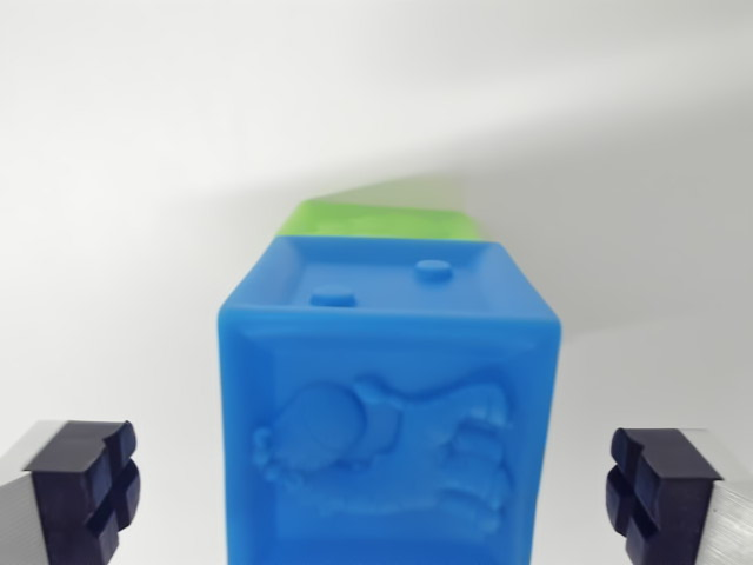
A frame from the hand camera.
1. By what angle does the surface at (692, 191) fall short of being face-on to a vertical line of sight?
0 deg
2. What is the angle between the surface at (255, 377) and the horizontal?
16 deg
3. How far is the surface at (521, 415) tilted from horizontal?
8 deg
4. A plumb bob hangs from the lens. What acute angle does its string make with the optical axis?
17 deg
